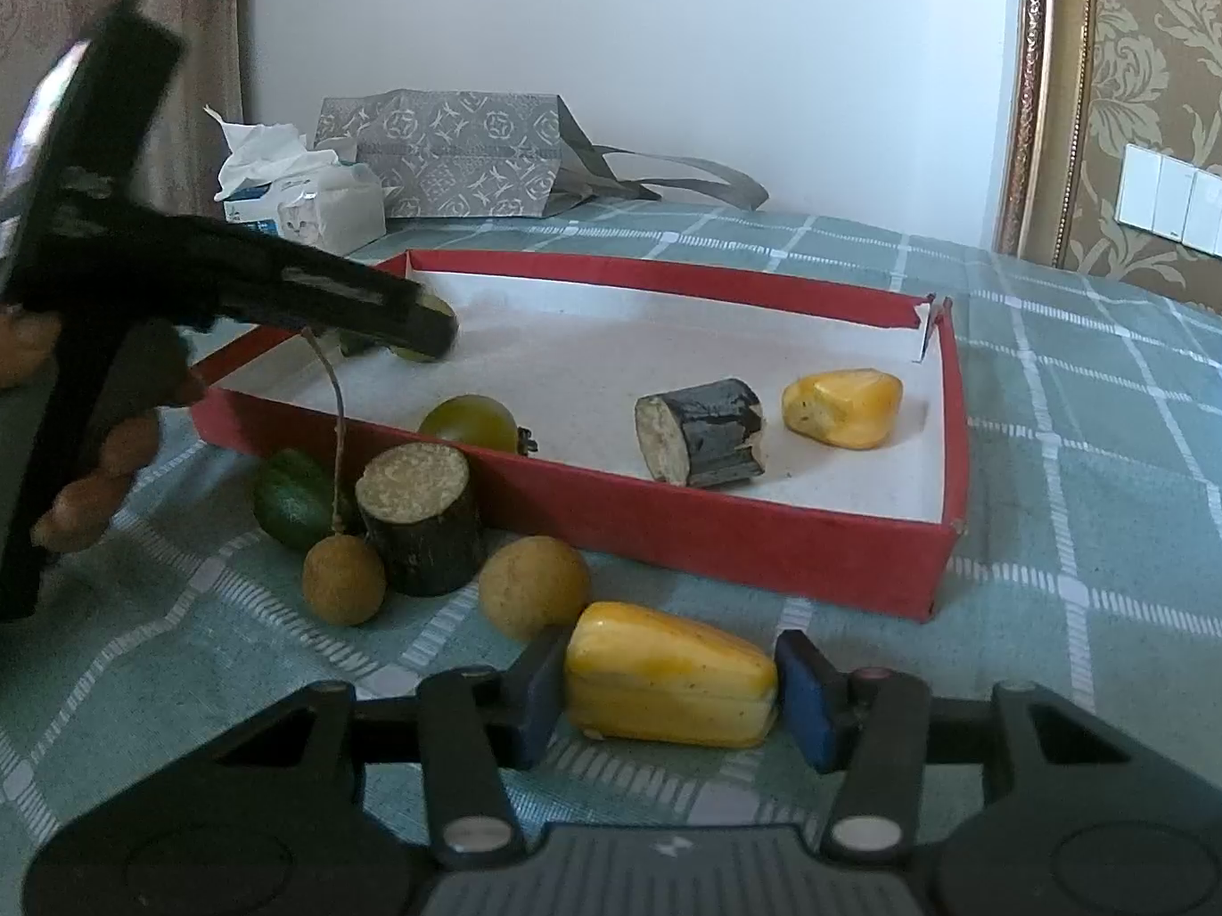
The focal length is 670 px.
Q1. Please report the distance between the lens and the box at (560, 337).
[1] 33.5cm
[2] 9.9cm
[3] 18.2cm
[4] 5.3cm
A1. 1

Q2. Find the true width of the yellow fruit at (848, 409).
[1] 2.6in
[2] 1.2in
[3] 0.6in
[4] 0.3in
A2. 2

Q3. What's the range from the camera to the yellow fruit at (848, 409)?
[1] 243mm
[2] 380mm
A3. 1

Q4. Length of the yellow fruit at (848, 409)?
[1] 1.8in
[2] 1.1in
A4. 1

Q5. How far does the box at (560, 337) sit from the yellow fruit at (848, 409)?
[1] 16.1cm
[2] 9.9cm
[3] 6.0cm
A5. 1

